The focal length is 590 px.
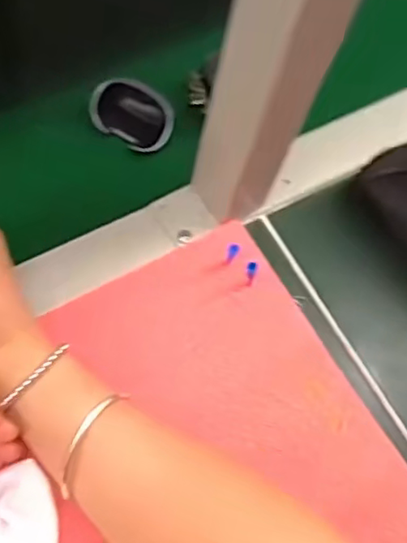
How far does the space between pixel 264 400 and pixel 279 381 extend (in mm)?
15

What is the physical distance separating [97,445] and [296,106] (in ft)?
0.660

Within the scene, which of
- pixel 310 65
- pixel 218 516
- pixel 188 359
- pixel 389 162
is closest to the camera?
pixel 218 516

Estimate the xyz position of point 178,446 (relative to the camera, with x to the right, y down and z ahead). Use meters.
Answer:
(-0.012, 0.086, 0.281)

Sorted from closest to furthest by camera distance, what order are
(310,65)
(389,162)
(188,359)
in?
(310,65) < (188,359) < (389,162)

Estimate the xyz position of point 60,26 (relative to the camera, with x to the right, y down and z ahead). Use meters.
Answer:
(-0.168, -0.274, 0.719)

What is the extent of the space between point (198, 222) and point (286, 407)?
0.138m

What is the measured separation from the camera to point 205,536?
10.60 inches

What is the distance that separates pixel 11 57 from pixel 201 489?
0.615 m

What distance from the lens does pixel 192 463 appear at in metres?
0.279

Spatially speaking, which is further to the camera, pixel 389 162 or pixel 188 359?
pixel 389 162

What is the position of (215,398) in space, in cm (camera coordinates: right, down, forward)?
(0.7, 7.8, 35.4)

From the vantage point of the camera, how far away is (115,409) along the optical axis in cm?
28.3

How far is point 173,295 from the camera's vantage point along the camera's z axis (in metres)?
0.381

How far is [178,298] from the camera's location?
1.251 feet

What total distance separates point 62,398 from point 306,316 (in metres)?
0.170

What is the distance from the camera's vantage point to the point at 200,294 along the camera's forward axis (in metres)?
0.385

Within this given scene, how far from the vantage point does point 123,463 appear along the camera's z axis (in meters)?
0.276

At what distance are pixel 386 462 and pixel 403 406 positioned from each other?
8.7 centimetres

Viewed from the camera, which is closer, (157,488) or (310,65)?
(157,488)

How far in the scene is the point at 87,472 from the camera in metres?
0.276

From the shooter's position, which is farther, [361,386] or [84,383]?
[361,386]

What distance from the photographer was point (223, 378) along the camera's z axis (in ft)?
1.184
